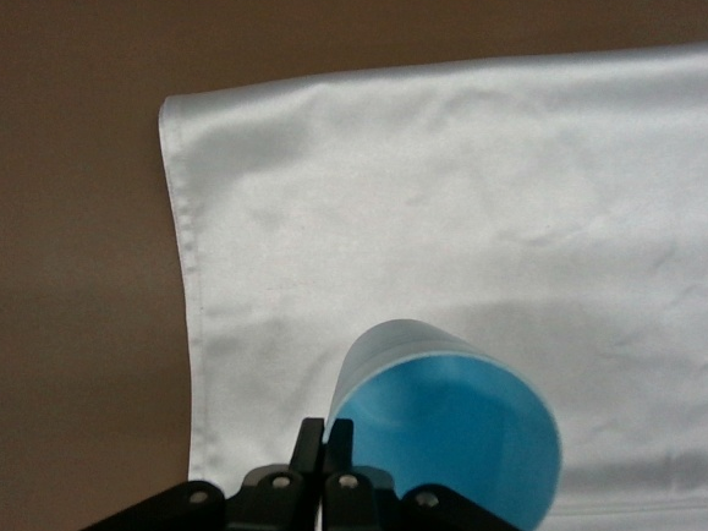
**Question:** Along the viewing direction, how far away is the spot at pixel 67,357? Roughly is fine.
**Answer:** 344 millimetres from the camera.

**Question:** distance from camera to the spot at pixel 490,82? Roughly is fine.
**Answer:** About 336 millimetres from the camera.

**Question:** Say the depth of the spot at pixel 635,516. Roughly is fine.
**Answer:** Estimated at 331 millimetres.

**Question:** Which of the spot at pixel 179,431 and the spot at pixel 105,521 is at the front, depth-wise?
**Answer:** Should be the spot at pixel 105,521.

